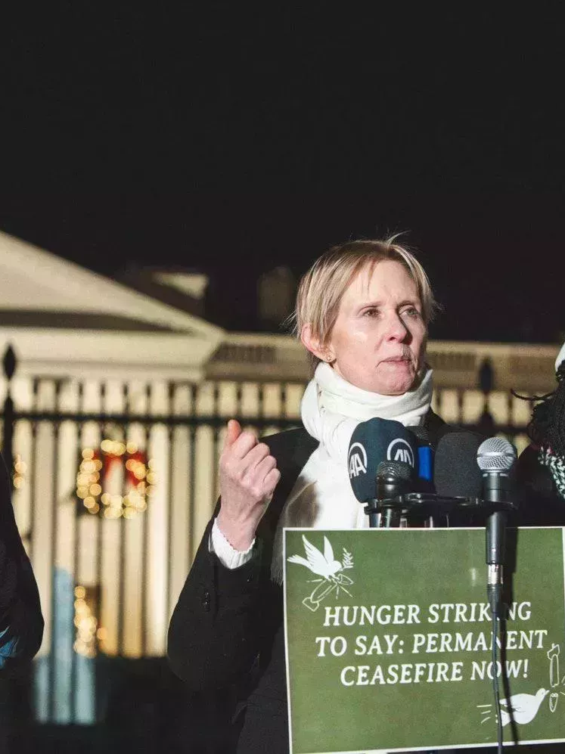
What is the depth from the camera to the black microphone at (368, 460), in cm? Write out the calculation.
Edges: (372, 418), (372, 501)
Actual size parallel to the image plane: about 17.0 cm
Apparent size = 501 - 418 = 83 px
Focal length: about 1360 px
Distance from the camera = focal length * actual size / apparent size = 1360 * 17.0 / 83 = 278.6 cm
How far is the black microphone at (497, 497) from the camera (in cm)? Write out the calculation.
Edges: (495, 436), (495, 617)
Actual size parallel to the image plane: about 35.7 cm
Apparent size = 617 - 436 = 181 px
Distance from the camera = focal length * actual size / apparent size = 1360 * 35.7 / 181 = 268.2 cm
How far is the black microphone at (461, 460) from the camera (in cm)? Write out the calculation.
Edges: (457, 429), (457, 497)
Actual size parallel to the image plane: about 14.1 cm
Apparent size = 497 - 429 = 68 px
Distance from the camera = focal length * actual size / apparent size = 1360 * 14.1 / 68 = 282.0 cm
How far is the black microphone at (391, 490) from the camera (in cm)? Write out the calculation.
Edges: (397, 461), (384, 527)
Actual size parallel to the image plane: about 13.4 cm
Apparent size = sqrt((397 - 384)^2 + (527 - 461)^2) = 67 px
Distance from the camera = focal length * actual size / apparent size = 1360 * 13.4 / 67 = 272.0 cm
